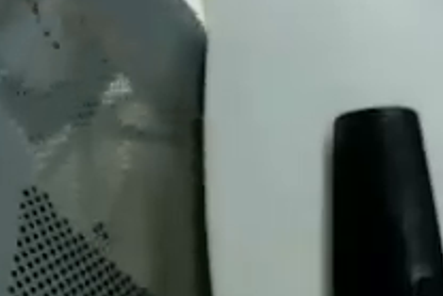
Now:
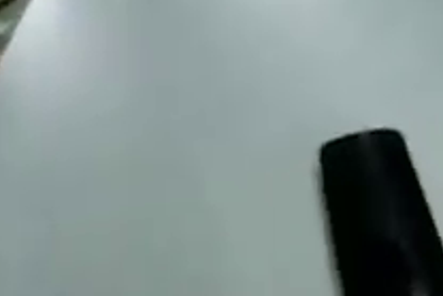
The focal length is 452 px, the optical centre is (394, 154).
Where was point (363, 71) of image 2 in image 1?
out of view
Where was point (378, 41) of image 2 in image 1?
out of view
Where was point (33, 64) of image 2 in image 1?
out of view
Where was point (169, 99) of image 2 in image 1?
out of view
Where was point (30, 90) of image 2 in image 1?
out of view
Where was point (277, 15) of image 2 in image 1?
out of view
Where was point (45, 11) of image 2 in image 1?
out of view
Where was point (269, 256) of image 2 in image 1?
out of view
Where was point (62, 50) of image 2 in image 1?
out of view
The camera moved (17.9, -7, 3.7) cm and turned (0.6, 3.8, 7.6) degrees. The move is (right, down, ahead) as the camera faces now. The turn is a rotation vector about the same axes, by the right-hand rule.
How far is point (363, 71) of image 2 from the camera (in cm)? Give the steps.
In image 1: out of view, so can't triangulate
Estimated depth ≈ 24.3 cm
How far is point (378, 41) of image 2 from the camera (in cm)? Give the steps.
In image 1: out of view, so can't triangulate
Estimated depth ≈ 26.1 cm
